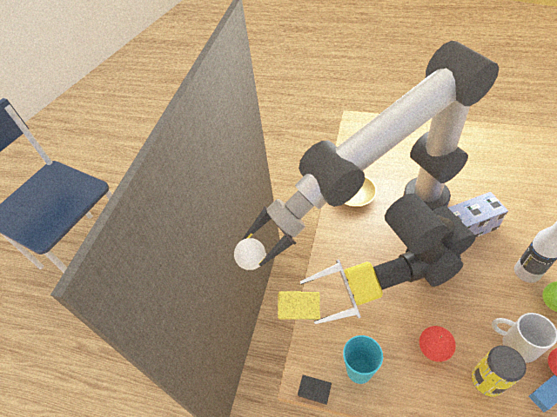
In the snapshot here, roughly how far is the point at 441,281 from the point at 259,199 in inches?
36.88

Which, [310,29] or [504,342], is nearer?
[504,342]

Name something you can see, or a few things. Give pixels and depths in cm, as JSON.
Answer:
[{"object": "cup", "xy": [362, 358], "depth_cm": 90.9}, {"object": "sponge", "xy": [298, 306], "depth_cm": 86.7}]

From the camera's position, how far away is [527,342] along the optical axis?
82.2cm

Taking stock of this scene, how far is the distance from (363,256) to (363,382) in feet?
1.05

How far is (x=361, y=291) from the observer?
2.883 feet

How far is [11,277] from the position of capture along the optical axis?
2.25 meters

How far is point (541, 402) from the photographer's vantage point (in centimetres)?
81.3

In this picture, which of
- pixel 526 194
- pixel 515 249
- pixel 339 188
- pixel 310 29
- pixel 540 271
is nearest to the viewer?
pixel 339 188

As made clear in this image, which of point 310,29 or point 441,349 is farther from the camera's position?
point 310,29

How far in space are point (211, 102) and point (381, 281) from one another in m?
0.64

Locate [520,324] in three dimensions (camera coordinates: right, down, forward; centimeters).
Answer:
(52.5, 25.3, 89.8)

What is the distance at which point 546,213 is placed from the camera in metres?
1.11

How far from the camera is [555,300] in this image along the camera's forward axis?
909 millimetres

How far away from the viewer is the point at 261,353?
1.87 metres

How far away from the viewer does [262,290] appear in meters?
2.00

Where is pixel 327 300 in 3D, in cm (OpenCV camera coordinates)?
(12.0, 22.5, 101.2)

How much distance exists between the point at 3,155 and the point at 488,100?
132.26 inches
